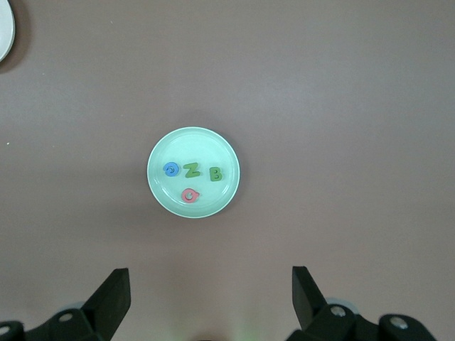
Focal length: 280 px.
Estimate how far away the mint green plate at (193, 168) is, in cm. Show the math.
Physical span ≈ 19.6 cm
Edge pixels: (147, 172), (239, 172)
Span in pixels = 239 - 147 = 92 px
Distance from the camera = focal length * physical span / span in pixels = 280 * 19.6 / 92 = 59.7 cm
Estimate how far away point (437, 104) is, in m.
0.583
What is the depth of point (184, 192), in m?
0.614
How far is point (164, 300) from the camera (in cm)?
66.4
